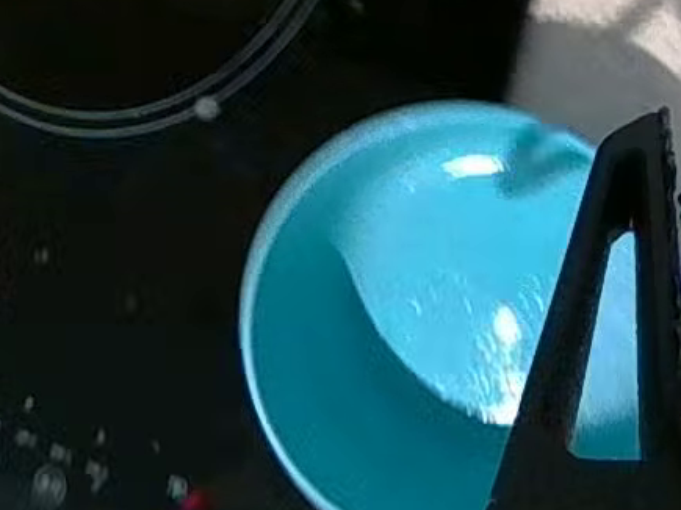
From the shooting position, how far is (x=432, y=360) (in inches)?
11.54

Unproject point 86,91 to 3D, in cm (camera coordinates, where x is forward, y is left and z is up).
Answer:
(34.3, 7.7, 5.2)

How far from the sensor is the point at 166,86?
329mm

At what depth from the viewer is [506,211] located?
0.894ft

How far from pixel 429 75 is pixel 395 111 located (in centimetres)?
1.5

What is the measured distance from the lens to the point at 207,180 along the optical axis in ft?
1.07

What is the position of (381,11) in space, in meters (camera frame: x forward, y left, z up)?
(0.294, -0.012, 0.071)

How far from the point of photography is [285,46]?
309 millimetres

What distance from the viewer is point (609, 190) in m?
0.12

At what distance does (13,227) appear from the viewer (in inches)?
14.25

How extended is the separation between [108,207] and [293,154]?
0.07 m

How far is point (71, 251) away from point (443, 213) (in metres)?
0.13

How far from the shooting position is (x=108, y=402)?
0.35 metres

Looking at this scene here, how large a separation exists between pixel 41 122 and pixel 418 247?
0.14 meters

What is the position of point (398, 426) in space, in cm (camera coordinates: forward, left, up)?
(28.2, -1.7, -4.7)

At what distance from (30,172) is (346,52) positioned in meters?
0.12

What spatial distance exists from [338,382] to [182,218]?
0.08 m

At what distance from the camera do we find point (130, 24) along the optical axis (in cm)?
33.2
